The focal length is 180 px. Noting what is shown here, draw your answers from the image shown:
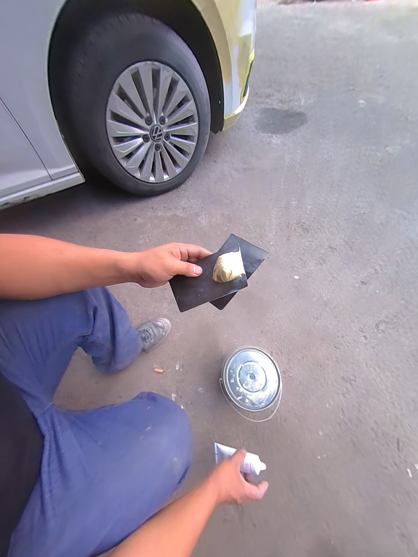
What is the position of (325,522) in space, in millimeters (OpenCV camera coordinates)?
(307, 640, 474)

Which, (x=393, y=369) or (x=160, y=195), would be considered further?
(x=160, y=195)

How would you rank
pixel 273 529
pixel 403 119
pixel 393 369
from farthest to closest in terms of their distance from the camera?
pixel 403 119 > pixel 393 369 > pixel 273 529

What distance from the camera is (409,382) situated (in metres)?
0.61

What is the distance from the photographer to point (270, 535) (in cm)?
46.8

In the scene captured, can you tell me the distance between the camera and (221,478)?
39.1 centimetres

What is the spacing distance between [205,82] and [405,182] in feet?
4.14

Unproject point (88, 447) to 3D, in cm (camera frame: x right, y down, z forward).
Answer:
(-20.4, 28.8, 30.7)

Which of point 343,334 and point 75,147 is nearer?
point 343,334

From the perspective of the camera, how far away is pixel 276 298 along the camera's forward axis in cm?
75.2

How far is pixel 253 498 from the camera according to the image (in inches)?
15.67

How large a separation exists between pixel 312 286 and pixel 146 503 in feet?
2.62

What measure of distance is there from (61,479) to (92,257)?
34.6 cm

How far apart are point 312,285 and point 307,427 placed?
0.50 meters

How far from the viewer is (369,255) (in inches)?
33.14

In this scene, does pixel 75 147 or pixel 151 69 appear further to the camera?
pixel 75 147

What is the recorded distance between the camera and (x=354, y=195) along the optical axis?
3.394 ft

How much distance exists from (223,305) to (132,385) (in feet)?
1.66

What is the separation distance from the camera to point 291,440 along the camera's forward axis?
0.55 meters

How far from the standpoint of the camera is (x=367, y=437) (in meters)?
0.55

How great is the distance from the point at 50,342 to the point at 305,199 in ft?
4.02

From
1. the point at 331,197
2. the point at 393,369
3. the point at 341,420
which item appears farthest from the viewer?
the point at 331,197

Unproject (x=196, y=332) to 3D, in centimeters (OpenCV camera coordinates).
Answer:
(-4.8, 21.1, 70.7)
